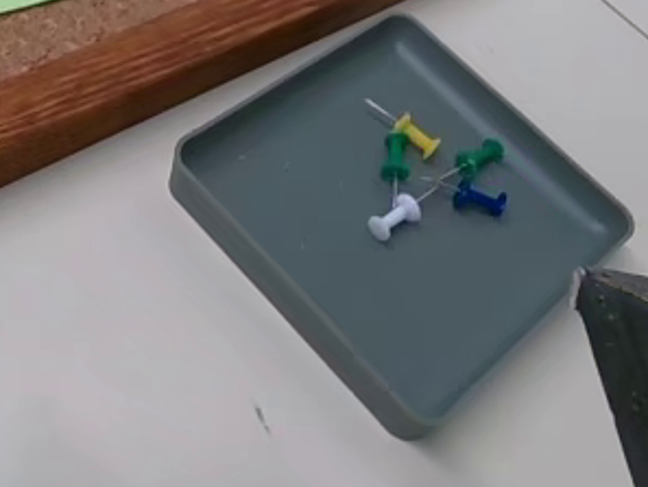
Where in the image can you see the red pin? not in this picture
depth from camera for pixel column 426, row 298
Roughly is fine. 0.22 m
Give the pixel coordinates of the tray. column 269, row 228
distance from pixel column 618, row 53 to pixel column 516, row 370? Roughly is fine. 0.13 m
